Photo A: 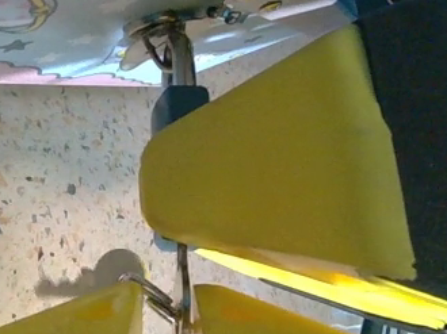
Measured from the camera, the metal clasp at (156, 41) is 0.101 metres away.
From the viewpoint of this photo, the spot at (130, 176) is 0.179 metres away.
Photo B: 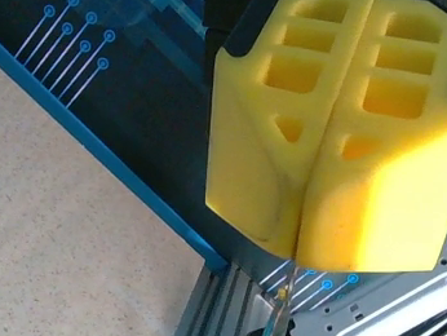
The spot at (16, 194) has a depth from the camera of 0.575 metres.
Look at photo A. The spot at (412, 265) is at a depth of 0.070 metres.
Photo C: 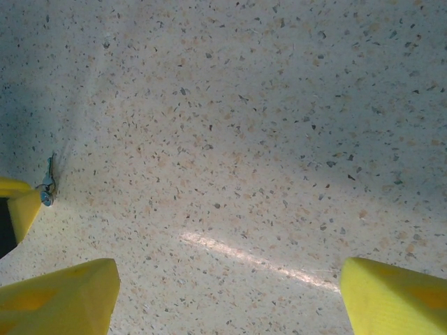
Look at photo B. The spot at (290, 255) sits 0.084 metres from the camera.
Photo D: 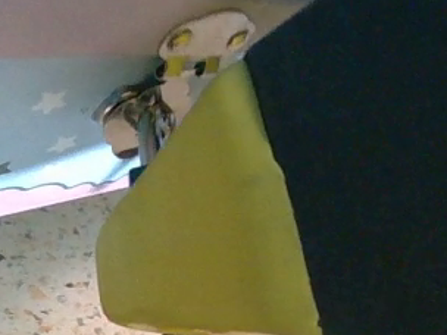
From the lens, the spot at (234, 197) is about 0.070 metres away.
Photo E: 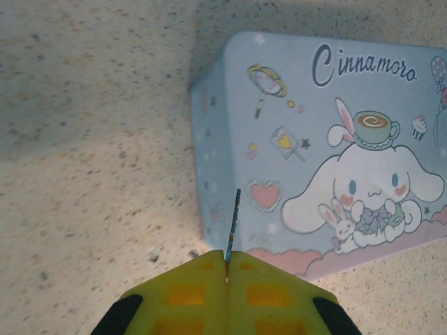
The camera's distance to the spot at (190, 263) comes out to 0.081 metres.
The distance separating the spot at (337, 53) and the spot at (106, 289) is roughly 0.198 metres.
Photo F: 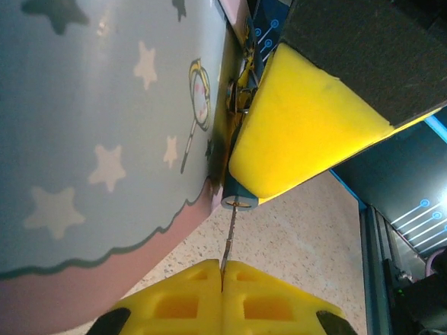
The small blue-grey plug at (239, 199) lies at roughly 0.094 metres from the camera.
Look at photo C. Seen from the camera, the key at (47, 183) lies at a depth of 0.230 metres.
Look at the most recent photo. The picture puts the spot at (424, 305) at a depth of 0.382 metres.
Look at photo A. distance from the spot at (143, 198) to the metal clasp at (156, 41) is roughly 0.034 metres
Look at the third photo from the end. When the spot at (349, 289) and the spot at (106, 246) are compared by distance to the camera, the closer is the spot at (349, 289).
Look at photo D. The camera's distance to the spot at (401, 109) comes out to 0.065 metres.
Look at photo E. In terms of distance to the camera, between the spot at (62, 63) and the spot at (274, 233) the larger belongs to the spot at (62, 63).
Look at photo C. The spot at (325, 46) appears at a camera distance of 0.136 metres.
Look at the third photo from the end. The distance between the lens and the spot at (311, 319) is 0.062 metres.
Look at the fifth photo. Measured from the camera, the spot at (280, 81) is 0.133 metres away.
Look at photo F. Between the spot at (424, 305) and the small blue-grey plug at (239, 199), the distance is 0.419 metres.
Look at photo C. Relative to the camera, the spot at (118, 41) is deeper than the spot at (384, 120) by 0.056 metres.
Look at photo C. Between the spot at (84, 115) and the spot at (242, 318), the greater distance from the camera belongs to the spot at (84, 115).
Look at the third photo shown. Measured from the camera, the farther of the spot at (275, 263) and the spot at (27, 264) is the spot at (27, 264).
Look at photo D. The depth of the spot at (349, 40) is 0.070 metres.
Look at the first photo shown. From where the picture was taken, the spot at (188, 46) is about 0.100 metres away.
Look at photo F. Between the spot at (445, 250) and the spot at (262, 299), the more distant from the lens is the spot at (445, 250).
